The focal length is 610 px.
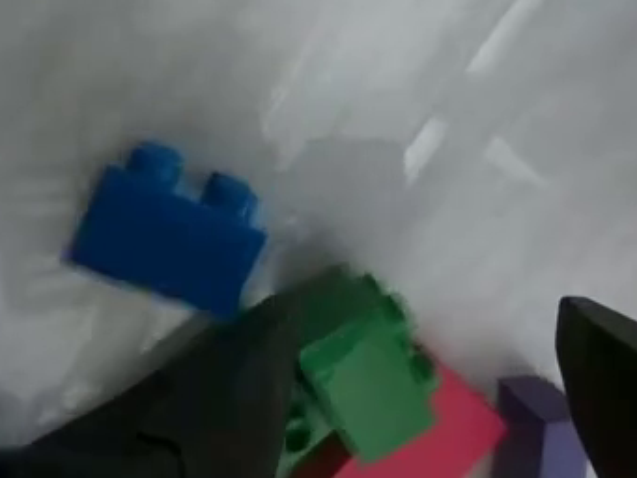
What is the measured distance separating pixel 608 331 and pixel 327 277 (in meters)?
0.071

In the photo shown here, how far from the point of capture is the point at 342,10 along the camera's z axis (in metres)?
0.136

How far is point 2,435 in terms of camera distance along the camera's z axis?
0.142 m

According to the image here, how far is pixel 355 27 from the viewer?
0.452 feet

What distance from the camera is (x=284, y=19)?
0.134 meters

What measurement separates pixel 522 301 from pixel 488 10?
3.03 inches

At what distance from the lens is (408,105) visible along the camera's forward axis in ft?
0.474

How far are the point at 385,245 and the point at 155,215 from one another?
63 mm

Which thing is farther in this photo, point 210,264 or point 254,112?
point 254,112

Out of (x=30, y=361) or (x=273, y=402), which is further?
(x=30, y=361)

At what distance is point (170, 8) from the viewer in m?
0.129

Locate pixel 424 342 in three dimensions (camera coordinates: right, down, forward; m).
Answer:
(0.029, 0.028, 0.160)

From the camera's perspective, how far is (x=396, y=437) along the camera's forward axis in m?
0.130

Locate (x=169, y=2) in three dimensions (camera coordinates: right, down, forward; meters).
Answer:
(-0.031, -0.050, 0.129)

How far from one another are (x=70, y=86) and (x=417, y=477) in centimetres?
12.2

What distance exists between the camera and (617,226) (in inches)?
6.49

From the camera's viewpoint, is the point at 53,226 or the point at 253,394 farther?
the point at 53,226

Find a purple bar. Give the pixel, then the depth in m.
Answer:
(529,454), 0.158 m
